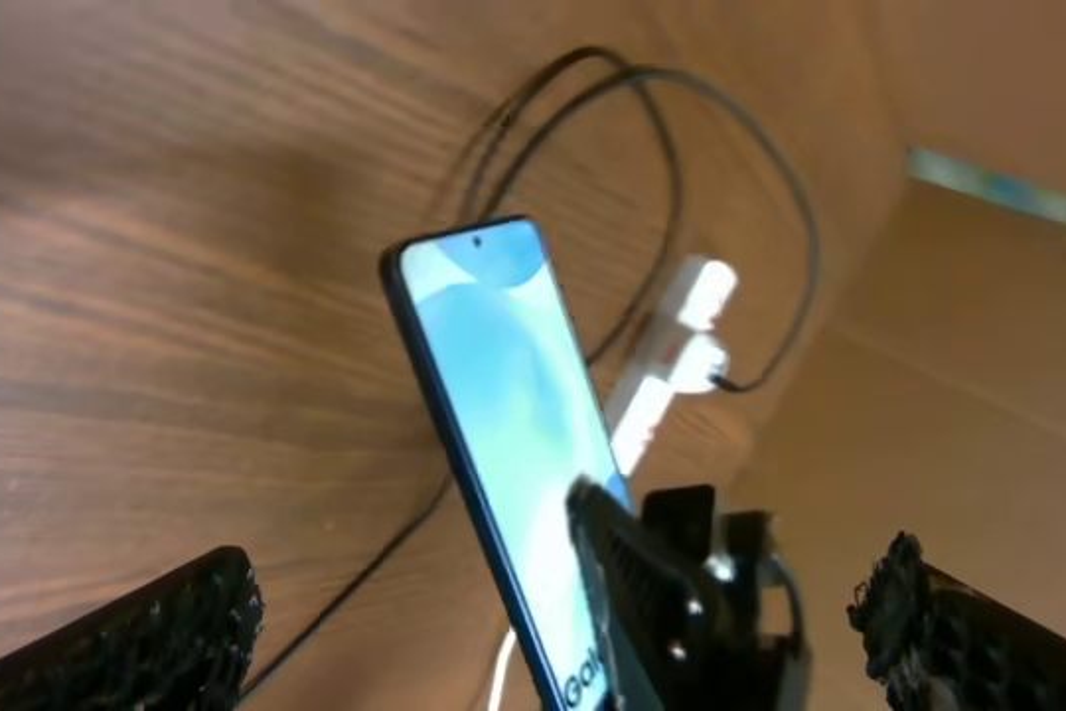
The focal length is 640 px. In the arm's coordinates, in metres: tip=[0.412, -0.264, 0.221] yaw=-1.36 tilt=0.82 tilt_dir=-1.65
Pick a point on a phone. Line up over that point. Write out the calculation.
Phone: pixel (468, 277)
Where the gripper would land: (104, 164)
Error right in the picture ~ 0.059 m
Error up in the picture ~ -0.016 m
Picture right, in the arm's axes = (cos(yaw), sin(yaw)) = (cos(-1.36), sin(-1.36)) = (0.209, -0.978)
Picture up, in the arm's axes = (-sin(yaw), cos(yaw)) = (0.978, 0.209)
Move = error right * picture right + error up * picture up = 0.059 * (0.209, -0.978) + (-0.016) * (0.978, 0.209) = (-0.003, -0.061) m
Goal = tip + move = (0.412, -0.264) + (-0.003, -0.061) = (0.409, -0.325) m
Length of the move = sqrt((-0.003)**2 + (-0.061)**2) = 0.061 m
Lined up before the move (within 0.02 m)? 0.061 >= 0.02, so no
